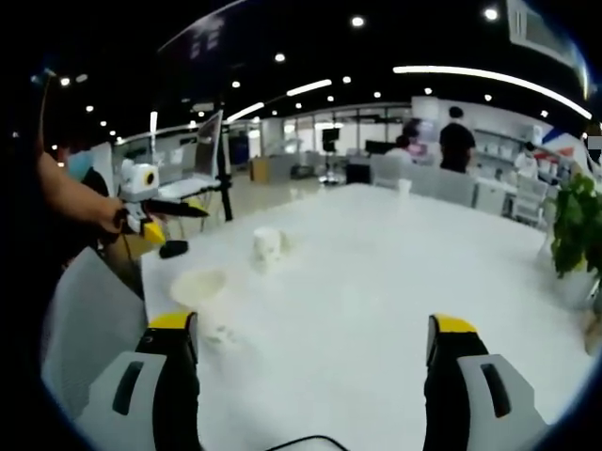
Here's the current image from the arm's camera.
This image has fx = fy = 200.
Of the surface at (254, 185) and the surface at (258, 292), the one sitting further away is the surface at (254, 185).
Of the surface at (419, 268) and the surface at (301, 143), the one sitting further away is the surface at (301, 143).
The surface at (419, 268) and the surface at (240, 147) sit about six hundred forty-five centimetres from each other.
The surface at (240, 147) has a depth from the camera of five hundred sixty-nine centimetres.
